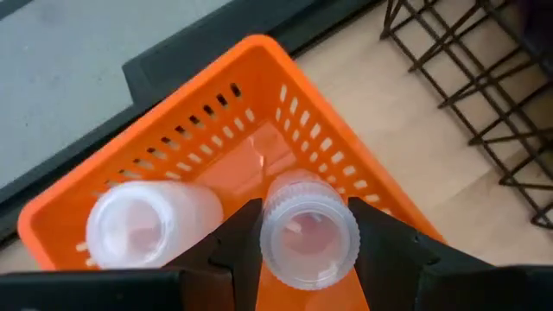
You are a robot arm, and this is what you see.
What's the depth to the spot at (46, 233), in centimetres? 9.5
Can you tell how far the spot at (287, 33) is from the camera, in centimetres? 14.6
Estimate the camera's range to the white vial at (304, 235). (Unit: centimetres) 9.0
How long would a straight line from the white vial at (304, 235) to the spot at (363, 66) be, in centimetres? 10.6
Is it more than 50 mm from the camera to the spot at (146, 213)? Yes
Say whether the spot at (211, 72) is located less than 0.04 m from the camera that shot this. No
